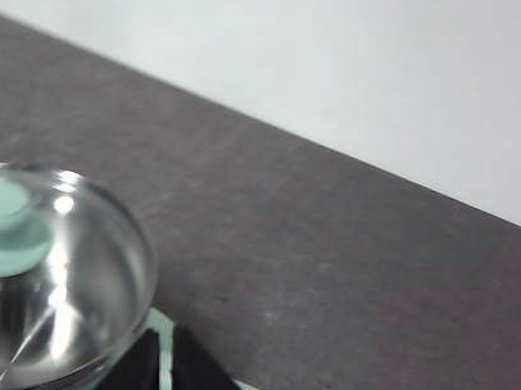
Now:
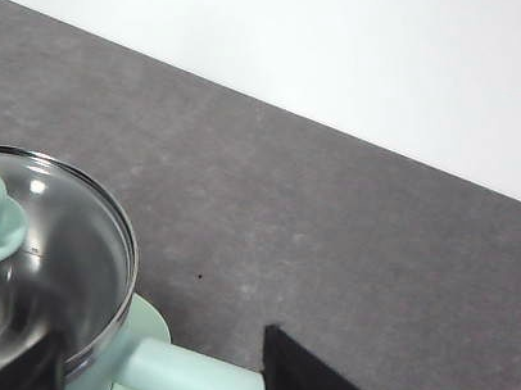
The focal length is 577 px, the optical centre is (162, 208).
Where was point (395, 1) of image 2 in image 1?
[426, 40]
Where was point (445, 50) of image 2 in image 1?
[477, 88]
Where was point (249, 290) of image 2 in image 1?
[273, 317]
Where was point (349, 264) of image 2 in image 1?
[375, 297]
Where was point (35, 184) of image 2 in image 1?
[61, 201]
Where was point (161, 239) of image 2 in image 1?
[187, 263]
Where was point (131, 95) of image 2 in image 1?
[165, 125]
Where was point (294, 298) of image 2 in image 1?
[317, 327]
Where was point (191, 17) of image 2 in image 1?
[226, 52]
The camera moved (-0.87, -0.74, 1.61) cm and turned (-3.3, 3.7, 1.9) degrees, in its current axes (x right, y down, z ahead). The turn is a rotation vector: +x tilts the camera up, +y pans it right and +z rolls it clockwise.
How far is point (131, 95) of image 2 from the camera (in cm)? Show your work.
In image 1: (165, 125)
Lens distortion: small
Without the rotation = (165, 125) rotated by (3.3, -3.7, -1.9) degrees = (124, 91)
Disparity in x = 124 - 131 = -7 px, too small to triangulate
Depth by eye ≈ 67.5 cm
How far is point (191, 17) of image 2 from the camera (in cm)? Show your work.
In image 1: (226, 52)
Lens distortion: small
Without the rotation = (226, 52) rotated by (3.3, -3.7, -1.9) degrees = (183, 15)
Disparity in x = 183 - 191 = -8 px, too small to triangulate
Depth by eye ≈ 69.9 cm
